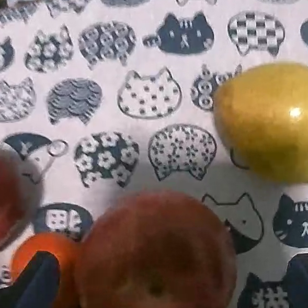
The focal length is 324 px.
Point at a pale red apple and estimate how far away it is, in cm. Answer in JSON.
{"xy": [155, 252], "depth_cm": 11.8}
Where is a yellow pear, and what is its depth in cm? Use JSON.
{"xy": [286, 121], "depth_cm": 14.4}
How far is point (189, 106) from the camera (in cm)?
20.4
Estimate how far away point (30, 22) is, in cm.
22.1
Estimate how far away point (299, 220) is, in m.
0.18
